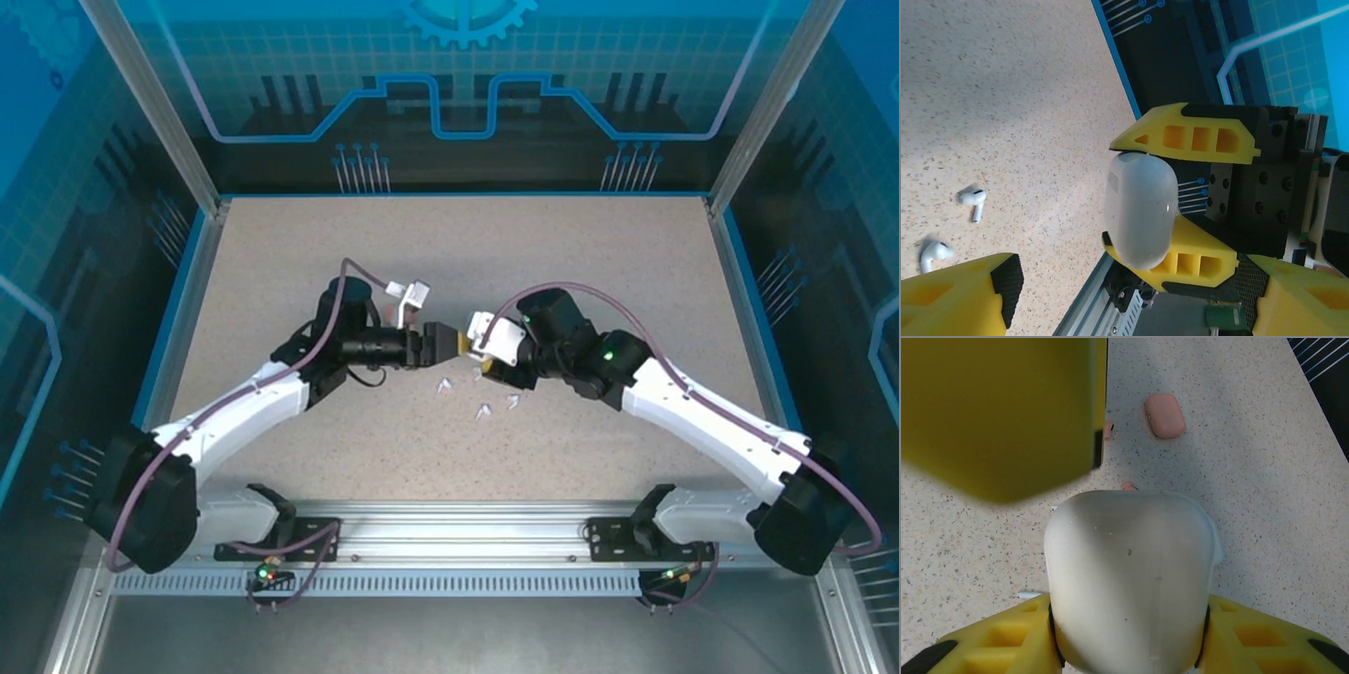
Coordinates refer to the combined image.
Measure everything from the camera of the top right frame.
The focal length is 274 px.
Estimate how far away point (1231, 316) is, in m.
0.730
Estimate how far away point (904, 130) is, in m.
0.229
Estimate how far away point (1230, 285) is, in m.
0.128
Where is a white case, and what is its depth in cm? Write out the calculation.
Pixel: (1139, 210)
Endpoints: (1135, 268), (1146, 155)
Apparent span = sqrt((1146 - 1135)**2 + (268 - 155)**2) = 114 px
Physical span ~ 4.2 cm
Depth = focal length * physical span / apparent span = 274 * 4.2 / 114 = 10.1 cm
